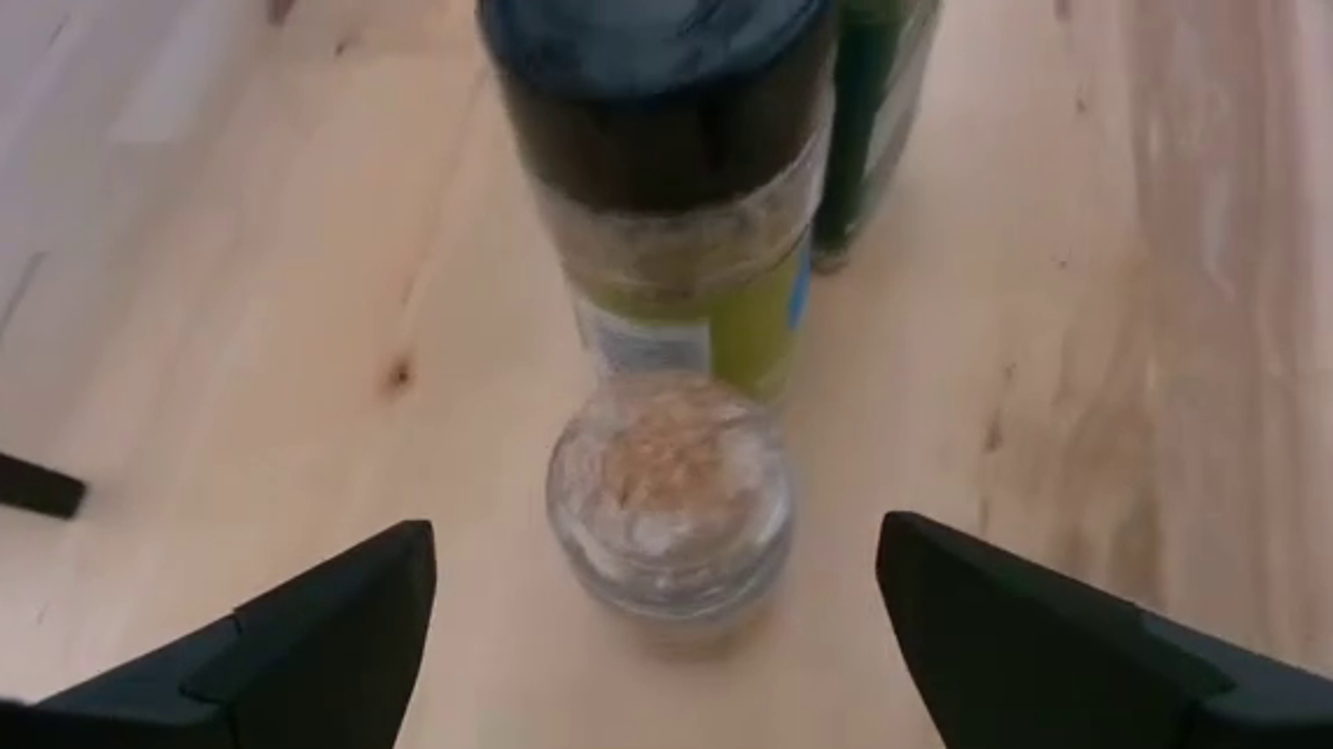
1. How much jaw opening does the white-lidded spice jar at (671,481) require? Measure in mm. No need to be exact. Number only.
37
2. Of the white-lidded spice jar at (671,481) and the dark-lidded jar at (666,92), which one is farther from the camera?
white-lidded spice jar
